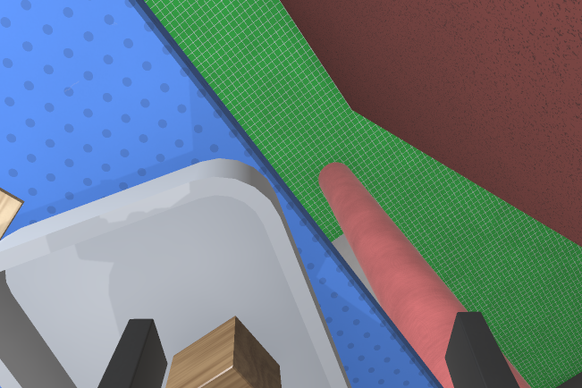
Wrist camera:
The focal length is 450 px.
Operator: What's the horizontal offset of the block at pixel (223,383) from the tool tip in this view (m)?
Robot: left: 0.035
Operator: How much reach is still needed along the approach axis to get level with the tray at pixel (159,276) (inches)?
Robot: 3.0
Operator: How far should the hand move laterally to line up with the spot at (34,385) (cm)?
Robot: left: 12.2
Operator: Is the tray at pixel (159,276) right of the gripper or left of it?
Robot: left
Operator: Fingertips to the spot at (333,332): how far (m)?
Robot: 0.118
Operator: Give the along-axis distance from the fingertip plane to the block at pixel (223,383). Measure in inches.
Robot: 1.2
